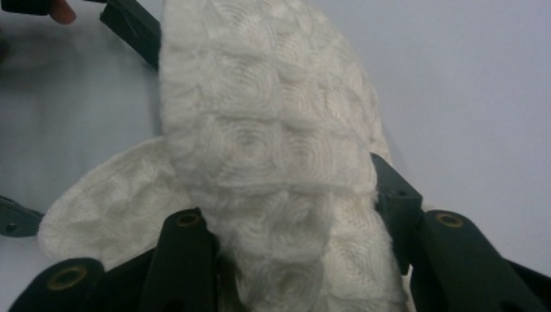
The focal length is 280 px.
<question>In this image, which is closer: the spot at pixel [37, 27] or the white tissue at pixel [273, 161]?</question>
<answer>white tissue at pixel [273, 161]</answer>
<question>How far into the scene is the spot at pixel [516, 157], counting from the camera (metres)? No need to be exact.</question>
<answer>0.14</answer>
<question>How far into the scene is the spot at pixel [337, 21], counting from the camera (metres)? No need to be exact.</question>
<answer>0.19</answer>
<question>How far from the camera would you say the spot at pixel [432, 103] is (metres)? No need to be exact.</question>
<answer>0.16</answer>
<question>From where this photo was taken, how far away is the spot at pixel [273, 120] (metres)? No need to be exact.</question>
<answer>0.06</answer>
<question>If I'm looking through this camera, how far away is the spot at pixel [380, 278] (metres)? No need to be exact.</question>
<answer>0.07</answer>
